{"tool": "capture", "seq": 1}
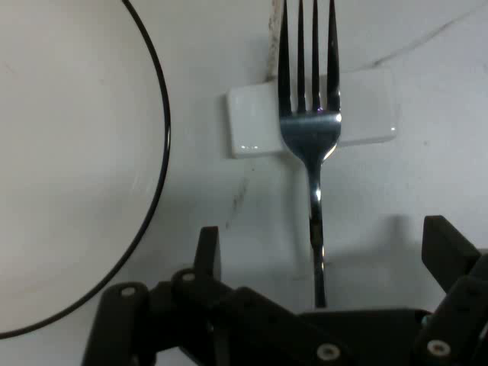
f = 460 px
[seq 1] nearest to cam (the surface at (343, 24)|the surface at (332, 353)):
The surface at (332, 353).
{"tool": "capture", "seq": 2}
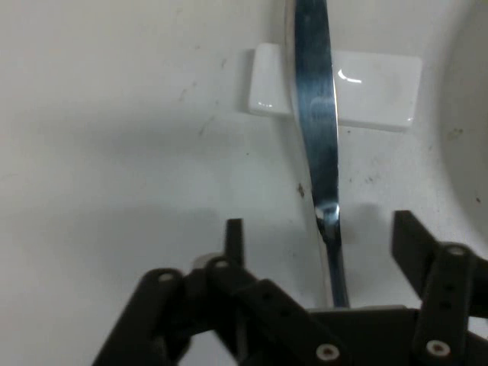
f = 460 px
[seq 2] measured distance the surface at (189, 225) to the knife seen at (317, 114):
8 centimetres.
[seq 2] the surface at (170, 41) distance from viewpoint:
23 centimetres.
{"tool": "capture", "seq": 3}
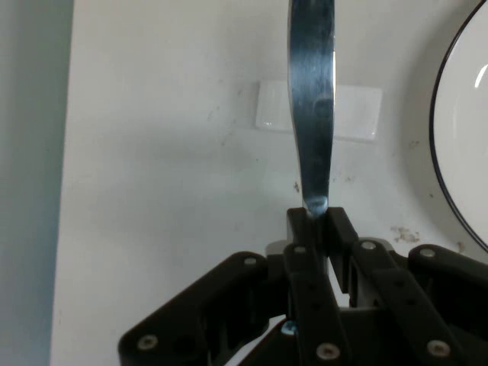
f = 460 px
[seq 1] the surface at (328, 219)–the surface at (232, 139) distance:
6 centimetres.
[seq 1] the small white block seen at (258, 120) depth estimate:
20 centimetres.
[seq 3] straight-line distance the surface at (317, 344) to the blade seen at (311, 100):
10 centimetres.
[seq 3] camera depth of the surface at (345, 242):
16 centimetres.
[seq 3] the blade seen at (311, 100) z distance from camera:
18 centimetres.
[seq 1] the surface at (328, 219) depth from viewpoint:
21 centimetres.
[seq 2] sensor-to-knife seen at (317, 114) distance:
21 centimetres.
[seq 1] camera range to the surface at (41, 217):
23 centimetres.
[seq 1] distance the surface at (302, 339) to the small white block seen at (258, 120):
12 centimetres.
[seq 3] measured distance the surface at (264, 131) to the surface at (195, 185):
6 centimetres.
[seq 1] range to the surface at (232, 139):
21 centimetres.
